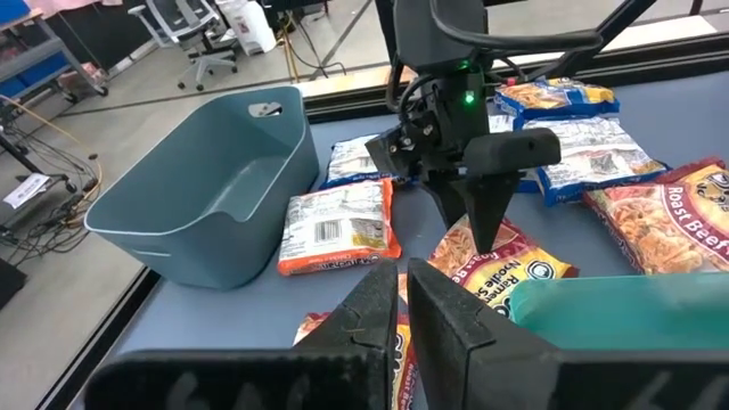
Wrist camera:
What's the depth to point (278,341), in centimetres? 36.0 cm
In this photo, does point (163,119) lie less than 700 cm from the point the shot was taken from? Yes
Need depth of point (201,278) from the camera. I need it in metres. 0.410 m
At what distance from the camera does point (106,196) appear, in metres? 0.423 m
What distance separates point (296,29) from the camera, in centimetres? 398.4 cm
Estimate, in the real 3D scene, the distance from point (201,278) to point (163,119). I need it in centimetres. 341.6 cm
